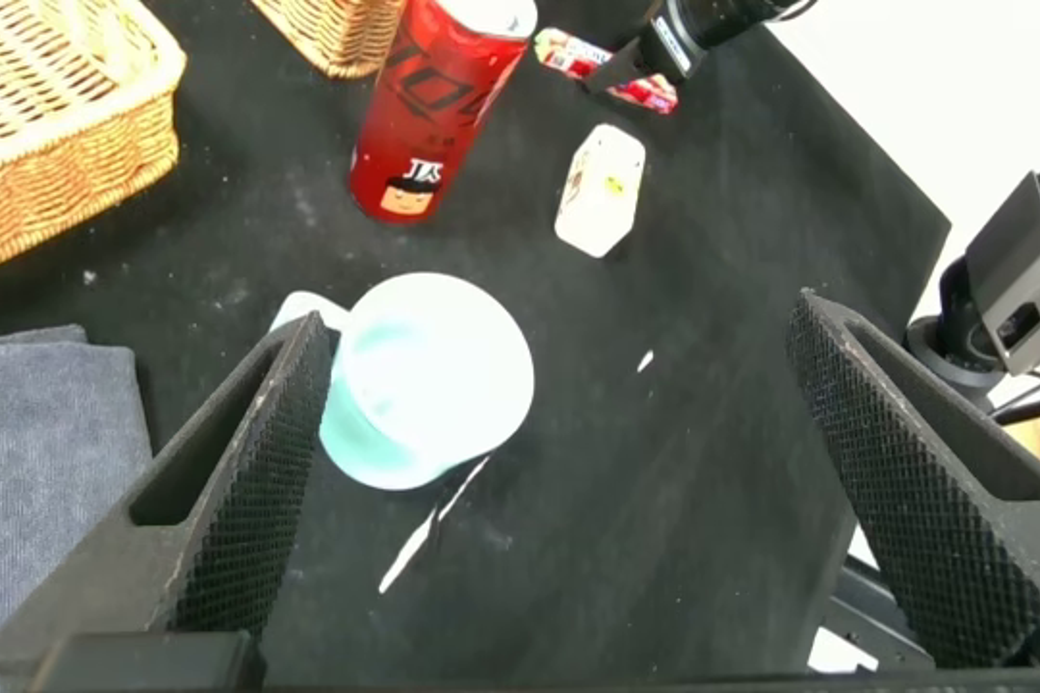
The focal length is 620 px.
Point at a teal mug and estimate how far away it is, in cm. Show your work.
Location: (424, 376)
Edge pixels: (376, 287), (458, 465)
Size in the image = sqrt((458 - 376)^2 + (465 - 287)^2) = 196 px
True size ≈ 7.7 cm
Depth = focal length * true size / size in the image = 620 * 7.7 / 196 = 24.4 cm
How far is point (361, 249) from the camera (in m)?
0.360
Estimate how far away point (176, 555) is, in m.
0.071
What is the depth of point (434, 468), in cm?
26.5
